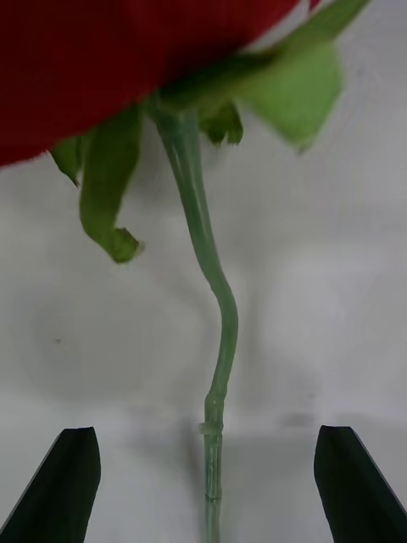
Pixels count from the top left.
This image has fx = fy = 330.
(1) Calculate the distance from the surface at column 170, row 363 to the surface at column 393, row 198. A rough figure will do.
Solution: 3 inches
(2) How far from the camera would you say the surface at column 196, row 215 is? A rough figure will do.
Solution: 4 inches
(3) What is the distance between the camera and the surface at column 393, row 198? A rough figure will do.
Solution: 3 inches
